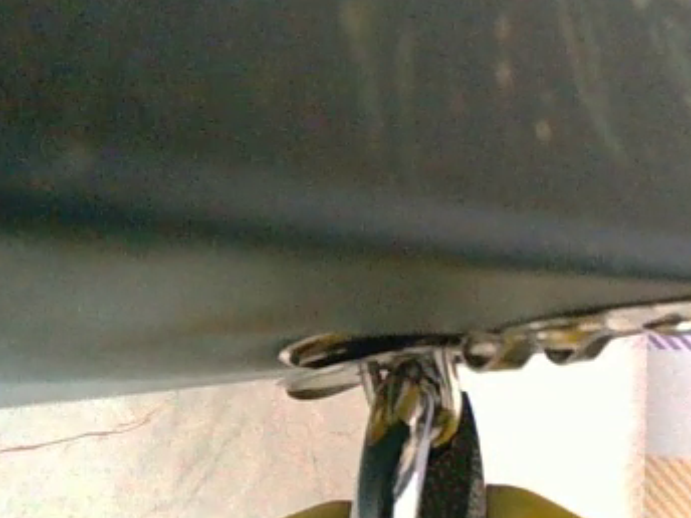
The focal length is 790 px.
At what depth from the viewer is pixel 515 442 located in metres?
0.334

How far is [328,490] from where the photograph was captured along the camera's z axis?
0.211m

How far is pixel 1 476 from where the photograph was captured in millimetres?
130

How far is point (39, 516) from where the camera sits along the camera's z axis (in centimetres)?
13.6

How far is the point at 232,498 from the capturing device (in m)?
0.177

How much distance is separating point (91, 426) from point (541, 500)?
89 mm

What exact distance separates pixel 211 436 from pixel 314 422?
0.039 metres

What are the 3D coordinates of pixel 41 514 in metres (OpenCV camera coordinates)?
(-0.050, 0.043, 0.136)

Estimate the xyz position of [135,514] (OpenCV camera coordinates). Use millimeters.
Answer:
(-40, 49, 154)

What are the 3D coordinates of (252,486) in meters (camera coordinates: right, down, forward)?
(-0.021, 0.052, 0.184)

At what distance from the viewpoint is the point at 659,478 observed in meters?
0.630

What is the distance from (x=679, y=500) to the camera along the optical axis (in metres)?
0.619

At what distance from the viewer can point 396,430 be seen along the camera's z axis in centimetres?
7.0

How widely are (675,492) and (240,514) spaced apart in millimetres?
545

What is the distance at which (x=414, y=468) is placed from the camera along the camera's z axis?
7.0cm
